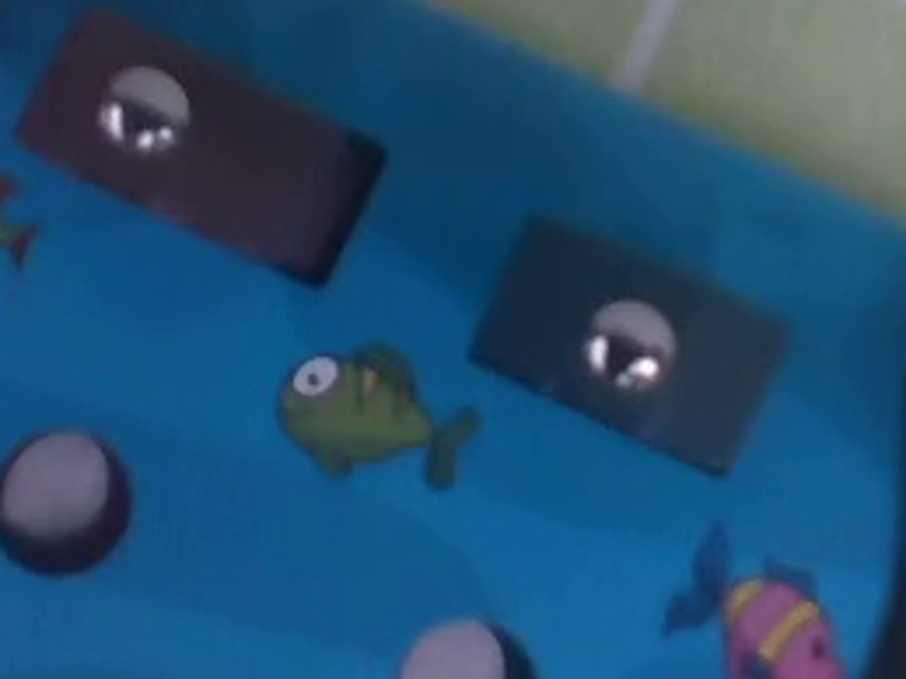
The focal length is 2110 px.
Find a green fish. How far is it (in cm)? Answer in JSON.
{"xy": [355, 411], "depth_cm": 18.6}
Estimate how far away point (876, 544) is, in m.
0.184
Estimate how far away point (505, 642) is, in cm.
18.3
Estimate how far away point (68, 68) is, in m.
0.160
